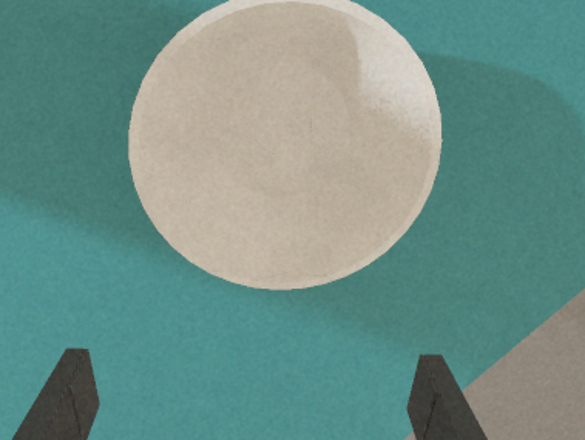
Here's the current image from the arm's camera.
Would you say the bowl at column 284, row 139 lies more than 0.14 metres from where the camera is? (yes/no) Yes.
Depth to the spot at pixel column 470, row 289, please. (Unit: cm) It's roughly 22.9 centimetres from the lens.
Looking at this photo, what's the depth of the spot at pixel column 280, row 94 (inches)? Maybe 7.0 inches.
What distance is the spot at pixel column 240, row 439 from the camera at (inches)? Approximately 10.6 inches.
